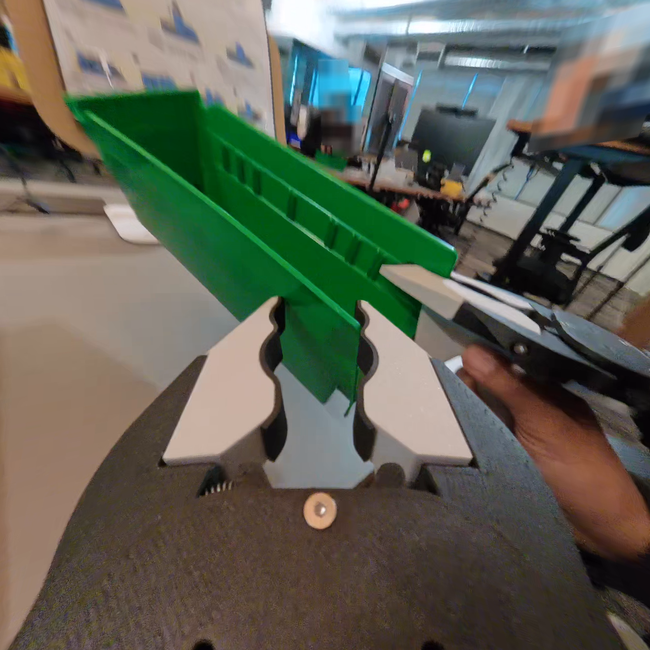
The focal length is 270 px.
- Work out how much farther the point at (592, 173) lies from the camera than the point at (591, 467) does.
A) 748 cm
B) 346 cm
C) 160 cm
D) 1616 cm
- C)
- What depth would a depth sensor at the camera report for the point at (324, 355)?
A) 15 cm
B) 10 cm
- A)
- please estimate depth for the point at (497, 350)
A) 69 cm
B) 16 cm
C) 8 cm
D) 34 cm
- B)
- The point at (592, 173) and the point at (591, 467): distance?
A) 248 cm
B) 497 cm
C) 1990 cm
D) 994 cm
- A)
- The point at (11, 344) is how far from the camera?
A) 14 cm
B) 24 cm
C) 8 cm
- B)
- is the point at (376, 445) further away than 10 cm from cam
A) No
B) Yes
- A)
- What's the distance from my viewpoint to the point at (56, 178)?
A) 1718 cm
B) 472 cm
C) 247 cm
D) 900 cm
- C)
